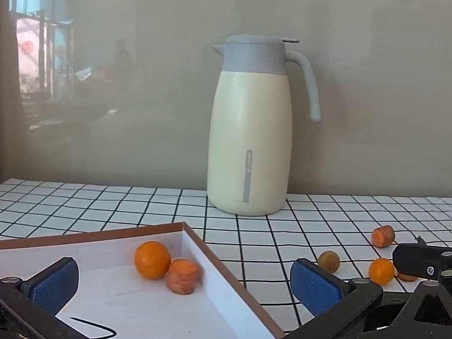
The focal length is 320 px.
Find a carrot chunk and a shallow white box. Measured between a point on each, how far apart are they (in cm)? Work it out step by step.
Carrot chunk: at (184, 276), depth ≈ 30.3 cm
Shallow white box: at (231, 301), depth ≈ 26.1 cm
Offset across the image ≈ 4.2 cm
Depth offset = 30.3 - 26.1 = 4.2 cm
Distance = √(offset across the image² + depth offset²) = √(4.2² + 4.2²) = 5.9 cm
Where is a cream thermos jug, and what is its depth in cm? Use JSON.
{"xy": [250, 132], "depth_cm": 45.4}
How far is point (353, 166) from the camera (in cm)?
58.9
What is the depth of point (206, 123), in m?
0.598
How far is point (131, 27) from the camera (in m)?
0.559
